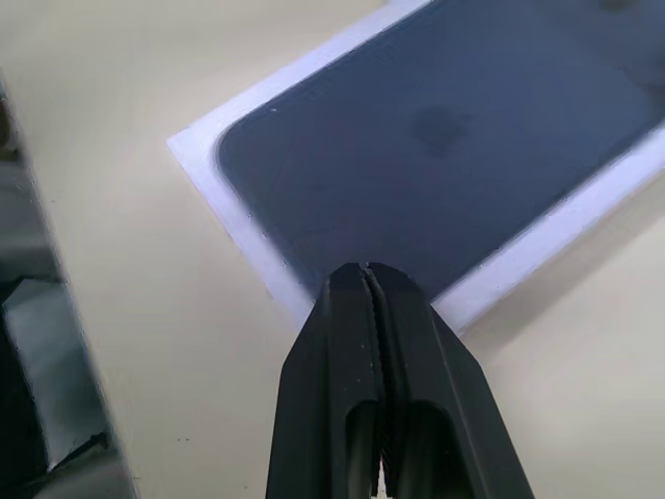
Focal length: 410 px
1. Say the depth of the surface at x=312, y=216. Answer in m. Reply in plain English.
About 0.108 metres from the camera.
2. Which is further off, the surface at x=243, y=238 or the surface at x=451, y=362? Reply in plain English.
The surface at x=243, y=238 is more distant.
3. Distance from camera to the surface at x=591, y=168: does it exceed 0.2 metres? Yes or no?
no
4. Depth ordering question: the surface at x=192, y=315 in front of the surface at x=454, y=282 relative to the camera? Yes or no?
no
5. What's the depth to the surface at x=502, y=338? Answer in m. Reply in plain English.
About 0.109 metres.
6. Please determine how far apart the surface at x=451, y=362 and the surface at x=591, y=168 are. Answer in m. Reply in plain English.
Approximately 0.085 metres.
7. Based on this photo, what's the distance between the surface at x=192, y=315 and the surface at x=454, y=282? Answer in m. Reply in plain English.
Straight line: 0.077 metres.
